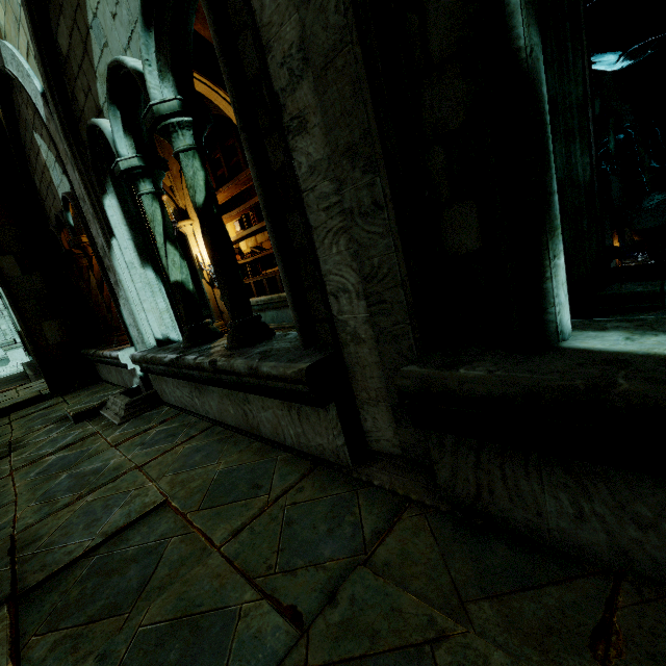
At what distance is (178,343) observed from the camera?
4000 millimetres

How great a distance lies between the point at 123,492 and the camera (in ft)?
8.27

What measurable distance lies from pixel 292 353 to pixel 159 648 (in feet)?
4.69

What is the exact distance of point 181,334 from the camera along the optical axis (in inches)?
170

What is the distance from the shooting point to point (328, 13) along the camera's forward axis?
129cm

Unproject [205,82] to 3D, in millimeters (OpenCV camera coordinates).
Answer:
(-2017, -3960, 5270)

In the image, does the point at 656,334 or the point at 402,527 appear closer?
the point at 656,334

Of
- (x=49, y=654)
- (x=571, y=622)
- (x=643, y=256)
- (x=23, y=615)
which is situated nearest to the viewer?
(x=571, y=622)

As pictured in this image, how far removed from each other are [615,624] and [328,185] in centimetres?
186

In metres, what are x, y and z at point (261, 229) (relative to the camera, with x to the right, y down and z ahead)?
(-1.67, -2.42, 7.79)

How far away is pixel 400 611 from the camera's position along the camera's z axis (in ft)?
3.81

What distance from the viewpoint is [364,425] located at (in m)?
1.95

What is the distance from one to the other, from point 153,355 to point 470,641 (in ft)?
11.8

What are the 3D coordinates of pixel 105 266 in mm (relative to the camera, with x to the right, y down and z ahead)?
(-3110, -904, 4555)

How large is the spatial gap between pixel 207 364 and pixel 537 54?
2.51 m

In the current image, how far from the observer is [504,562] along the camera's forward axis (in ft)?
4.13

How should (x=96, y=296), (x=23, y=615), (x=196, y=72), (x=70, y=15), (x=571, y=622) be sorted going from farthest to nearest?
(x=96, y=296) > (x=196, y=72) > (x=70, y=15) > (x=23, y=615) > (x=571, y=622)

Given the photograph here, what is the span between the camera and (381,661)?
1.04 meters

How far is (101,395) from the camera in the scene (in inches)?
205

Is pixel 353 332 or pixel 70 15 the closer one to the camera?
pixel 353 332

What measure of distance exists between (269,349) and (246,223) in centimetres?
636

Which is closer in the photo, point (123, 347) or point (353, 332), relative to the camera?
point (353, 332)

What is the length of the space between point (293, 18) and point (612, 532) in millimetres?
2286
